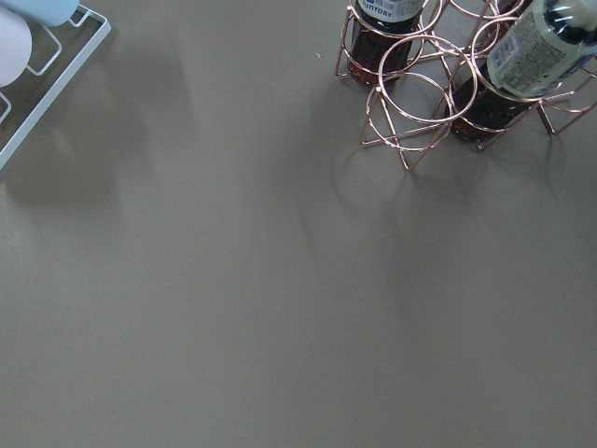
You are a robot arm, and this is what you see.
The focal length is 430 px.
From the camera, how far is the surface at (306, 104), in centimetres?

49.0 centimetres

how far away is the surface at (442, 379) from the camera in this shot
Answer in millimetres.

417 millimetres

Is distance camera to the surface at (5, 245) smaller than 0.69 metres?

yes

